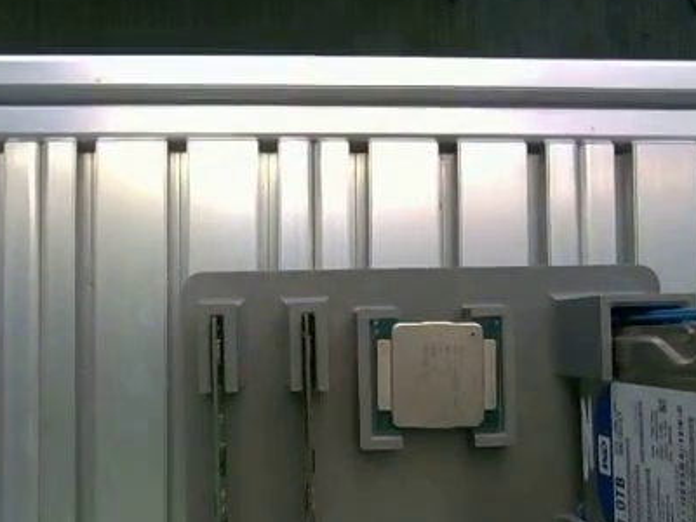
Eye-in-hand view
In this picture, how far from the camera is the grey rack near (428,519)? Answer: roughly 28.6 centimeters
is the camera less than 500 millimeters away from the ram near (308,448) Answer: yes
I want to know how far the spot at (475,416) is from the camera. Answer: roughly 28.1 centimeters
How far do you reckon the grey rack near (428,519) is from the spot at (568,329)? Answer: roughly 9.9 centimeters
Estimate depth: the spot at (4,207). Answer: roughly 29.0 centimeters
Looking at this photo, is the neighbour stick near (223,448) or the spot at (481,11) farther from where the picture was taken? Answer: the spot at (481,11)
